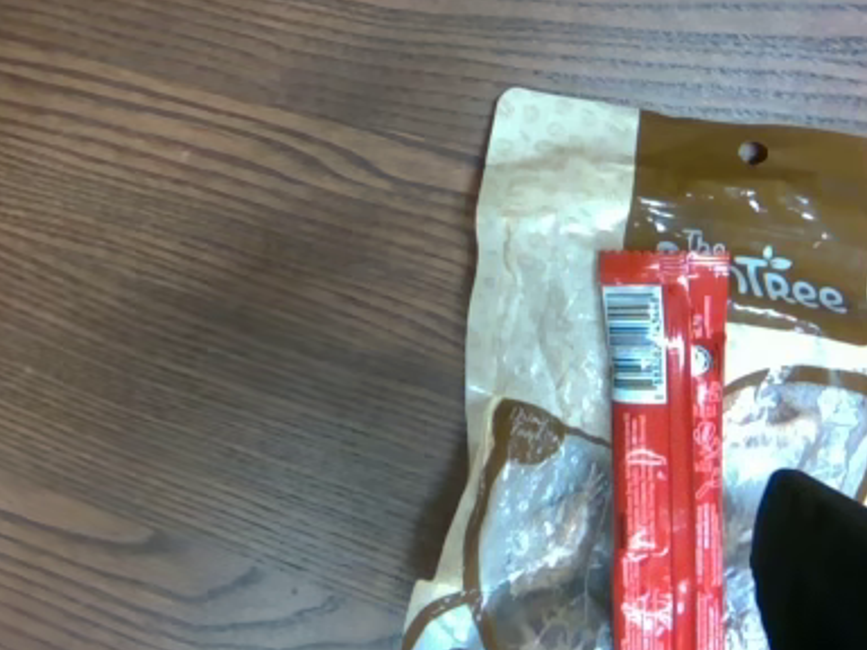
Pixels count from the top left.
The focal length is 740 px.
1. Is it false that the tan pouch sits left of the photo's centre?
yes
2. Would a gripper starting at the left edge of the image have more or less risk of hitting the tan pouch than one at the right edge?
less
